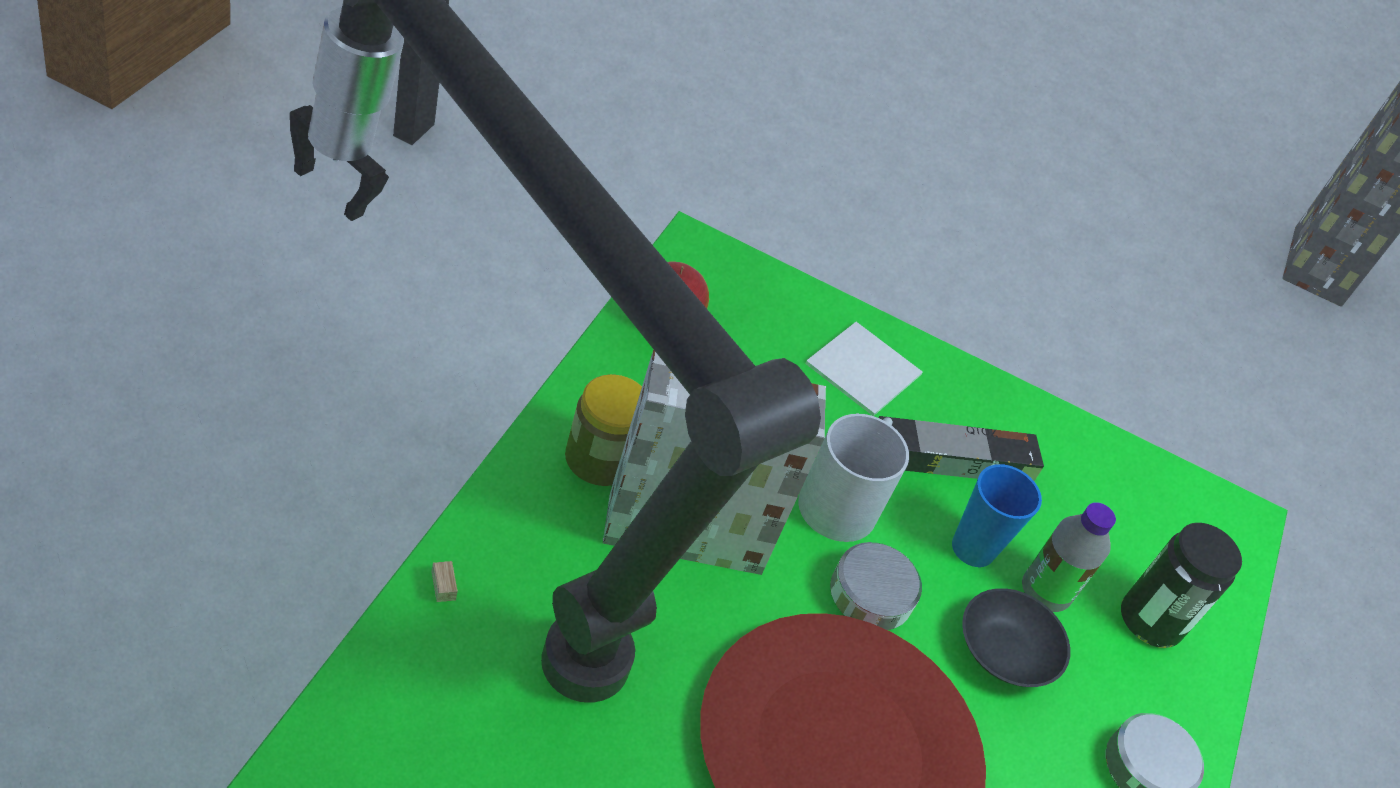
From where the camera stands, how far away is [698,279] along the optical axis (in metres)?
1.58

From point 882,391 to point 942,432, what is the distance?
94 mm

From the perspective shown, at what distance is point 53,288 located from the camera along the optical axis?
2597 mm

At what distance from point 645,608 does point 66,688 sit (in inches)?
49.95

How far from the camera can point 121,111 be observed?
115.24 inches

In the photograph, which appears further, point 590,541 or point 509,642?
point 590,541

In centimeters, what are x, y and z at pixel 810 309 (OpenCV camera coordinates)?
(12.8, -9.8, 169.3)

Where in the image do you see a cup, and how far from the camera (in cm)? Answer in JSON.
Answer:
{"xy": [989, 524], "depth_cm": 143.8}

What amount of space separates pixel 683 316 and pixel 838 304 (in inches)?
29.03

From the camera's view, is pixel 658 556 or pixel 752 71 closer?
pixel 658 556

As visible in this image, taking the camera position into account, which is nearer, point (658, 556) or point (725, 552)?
point (658, 556)

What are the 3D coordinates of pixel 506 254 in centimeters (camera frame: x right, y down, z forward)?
(-38.4, -27.7, 291.1)

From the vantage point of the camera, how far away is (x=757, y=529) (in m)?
1.38

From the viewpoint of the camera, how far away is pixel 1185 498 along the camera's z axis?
5.352ft

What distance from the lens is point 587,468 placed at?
1.44m

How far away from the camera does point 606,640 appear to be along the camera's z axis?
1225 millimetres

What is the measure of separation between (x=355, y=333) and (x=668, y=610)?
1474 mm

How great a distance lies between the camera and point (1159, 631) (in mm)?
1459

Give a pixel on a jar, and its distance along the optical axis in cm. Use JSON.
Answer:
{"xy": [1181, 585], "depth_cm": 140.9}
